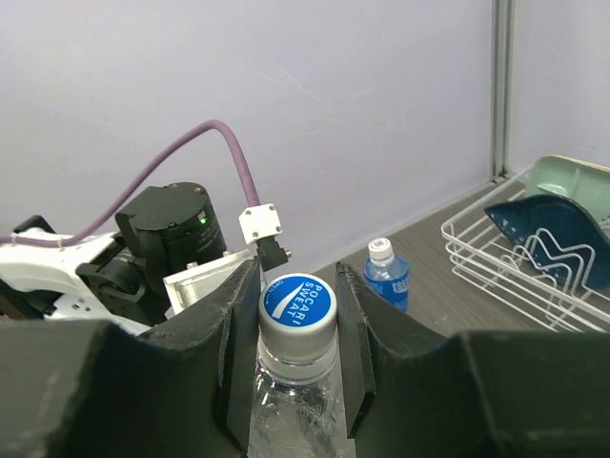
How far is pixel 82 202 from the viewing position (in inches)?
24.86

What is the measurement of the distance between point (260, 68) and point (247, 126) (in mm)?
100

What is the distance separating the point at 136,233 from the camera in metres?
0.241

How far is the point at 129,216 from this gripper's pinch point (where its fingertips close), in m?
0.152

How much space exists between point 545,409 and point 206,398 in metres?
0.053

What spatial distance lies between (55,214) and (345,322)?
2.193 feet

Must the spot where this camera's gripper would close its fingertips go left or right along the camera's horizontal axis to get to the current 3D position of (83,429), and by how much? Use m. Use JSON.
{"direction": "left", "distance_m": 0.018}

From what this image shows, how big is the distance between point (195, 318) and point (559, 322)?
0.601 m

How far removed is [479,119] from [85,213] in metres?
0.828

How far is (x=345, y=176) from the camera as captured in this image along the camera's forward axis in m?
0.787

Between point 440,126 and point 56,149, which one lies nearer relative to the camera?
point 56,149

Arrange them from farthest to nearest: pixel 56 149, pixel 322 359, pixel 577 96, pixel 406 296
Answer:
pixel 577 96 > pixel 56 149 > pixel 406 296 > pixel 322 359

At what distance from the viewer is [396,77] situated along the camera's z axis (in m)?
0.718

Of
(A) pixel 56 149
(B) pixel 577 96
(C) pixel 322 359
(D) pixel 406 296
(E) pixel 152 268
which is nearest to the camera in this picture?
(C) pixel 322 359

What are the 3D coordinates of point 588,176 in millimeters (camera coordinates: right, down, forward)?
(453, -83, 593)

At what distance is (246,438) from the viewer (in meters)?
0.111

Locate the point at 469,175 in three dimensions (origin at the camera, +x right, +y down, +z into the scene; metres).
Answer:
(0.398, -0.130, 0.907)

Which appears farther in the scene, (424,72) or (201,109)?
(424,72)

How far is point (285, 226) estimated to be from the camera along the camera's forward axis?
0.797m

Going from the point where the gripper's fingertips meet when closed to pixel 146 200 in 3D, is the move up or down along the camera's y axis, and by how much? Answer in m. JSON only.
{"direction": "up", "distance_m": 0.037}

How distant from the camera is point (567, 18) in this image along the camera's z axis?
63.3 cm

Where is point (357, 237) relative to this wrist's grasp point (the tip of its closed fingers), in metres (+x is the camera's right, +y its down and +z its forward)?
(0.124, 0.002, 0.729)

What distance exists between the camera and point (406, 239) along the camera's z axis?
77.1cm

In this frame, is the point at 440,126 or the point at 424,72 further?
the point at 440,126

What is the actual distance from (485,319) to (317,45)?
0.528m

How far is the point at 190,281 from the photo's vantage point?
167 millimetres

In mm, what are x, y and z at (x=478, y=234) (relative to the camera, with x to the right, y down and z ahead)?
(327, 11, 703)
